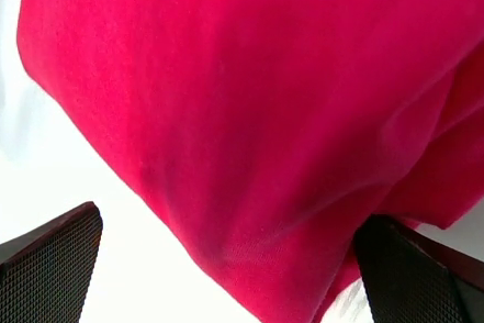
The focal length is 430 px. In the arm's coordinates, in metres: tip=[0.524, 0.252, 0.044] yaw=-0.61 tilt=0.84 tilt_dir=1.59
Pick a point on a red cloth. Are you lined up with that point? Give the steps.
Red cloth: at (290, 66)
Where the gripper would land, going straight down: (224, 210)
Offset right in the image ≈ 0.031 m
Offset up in the image ≈ 0.050 m
Image right, in the arm's axes = (cos(yaw), sin(yaw)) = (cos(-0.61), sin(-0.61)) = (0.820, -0.573)
Image up, in the arm's axes = (-sin(yaw), cos(yaw)) = (0.573, 0.820)
Move = offset right × image right + offset up × image up = 0.031 × (0.820, -0.573) + 0.050 × (0.573, 0.820) = (0.054, 0.023) m
Goal = tip + move = (0.524, 0.252) + (0.054, 0.023) = (0.578, 0.275) m
Length of the move = √(0.054² + 0.023²) = 0.059 m
Lined up (within 0.02 m)? 0.059 ≥ 0.02, so no
